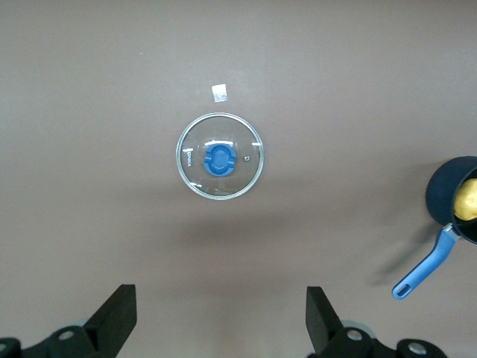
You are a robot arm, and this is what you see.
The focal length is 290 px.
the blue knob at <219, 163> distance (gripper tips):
37.8 centimeters
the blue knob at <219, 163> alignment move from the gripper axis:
left 2.9 centimeters, up 6.4 centimeters
